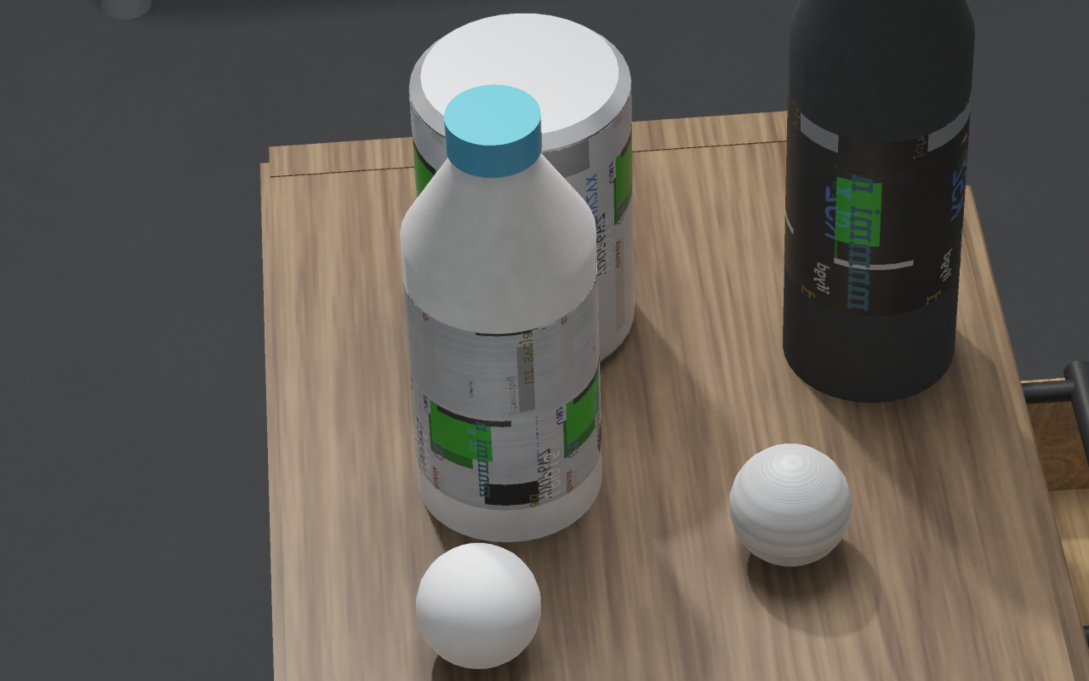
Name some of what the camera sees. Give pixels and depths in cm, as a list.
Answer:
- bottle [502, 329]: 113.3 cm

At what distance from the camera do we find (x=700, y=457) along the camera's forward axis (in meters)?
1.223

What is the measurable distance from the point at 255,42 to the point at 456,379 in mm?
894

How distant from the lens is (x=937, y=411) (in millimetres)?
1237

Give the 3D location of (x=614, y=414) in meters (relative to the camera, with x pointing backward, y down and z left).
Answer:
(-1.240, 0.026, -0.024)

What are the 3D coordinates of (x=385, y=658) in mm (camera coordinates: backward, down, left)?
(-1159, 102, 51)

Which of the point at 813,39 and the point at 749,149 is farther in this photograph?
the point at 749,149

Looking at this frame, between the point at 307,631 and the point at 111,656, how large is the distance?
522 mm

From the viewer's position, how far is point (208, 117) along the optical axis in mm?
1968

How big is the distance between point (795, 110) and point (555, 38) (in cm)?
9.1

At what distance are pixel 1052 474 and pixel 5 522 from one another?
54.8 cm

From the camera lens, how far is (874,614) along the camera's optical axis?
1.167 meters

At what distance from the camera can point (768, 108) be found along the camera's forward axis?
1960 mm

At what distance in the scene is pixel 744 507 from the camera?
1.165 m

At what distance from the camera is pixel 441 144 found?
1.190 metres

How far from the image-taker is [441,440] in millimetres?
1175

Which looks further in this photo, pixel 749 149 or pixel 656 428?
pixel 749 149
